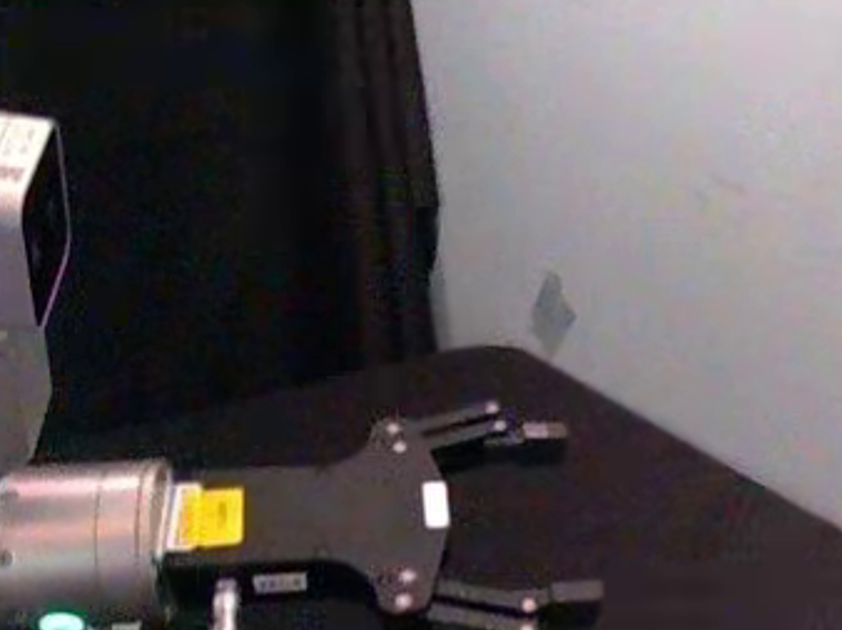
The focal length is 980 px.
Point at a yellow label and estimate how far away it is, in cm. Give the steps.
Position in the image: (212, 509)
Edge pixels: (180, 519), (242, 519)
Size in pixels = 242 - 180 = 62 px
True size ≈ 2.1 cm
Depth = focal length * true size / size in pixels = 980 * 2.1 / 62 = 33.2 cm
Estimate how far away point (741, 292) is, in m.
0.609
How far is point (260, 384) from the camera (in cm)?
97.5
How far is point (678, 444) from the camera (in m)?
0.685
